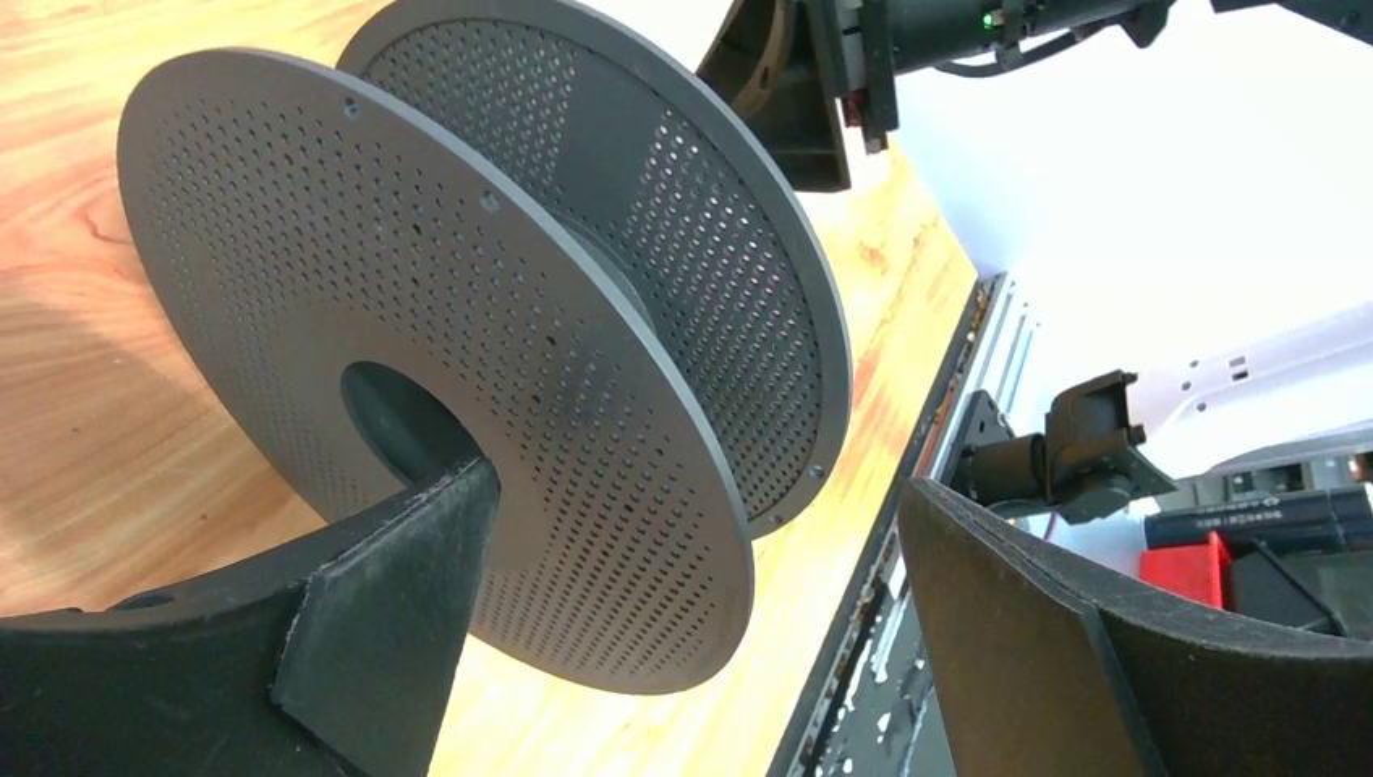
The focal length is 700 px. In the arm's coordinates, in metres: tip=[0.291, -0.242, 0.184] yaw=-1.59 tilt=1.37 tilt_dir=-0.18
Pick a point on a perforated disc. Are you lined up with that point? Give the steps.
Perforated disc: pixel (350, 251)
Spot straight below the gripper: (419, 586)
Gap right in the image ≈ -0.073 m
Gap up in the image ≈ 0.039 m
Image right, in the arm's axes = (cos(yaw), sin(yaw)) = (cos(-1.59), sin(-1.59)) = (-0.019, -1.000)
Image up, in the arm's axes = (-sin(yaw), cos(yaw)) = (1.000, -0.019)
Move = gap right × image right + gap up × image up = -0.073 × (-0.019, -1.000) + 0.039 × (1.000, -0.019) = (0.040, 0.072) m
Goal = tip + move = (0.291, -0.242) + (0.040, 0.072) = (0.331, -0.170) m
Length of the move = √(0.040² + 0.072²) = 0.082 m
Lined up (within 0.02 m)? 0.082 ≥ 0.02, so no
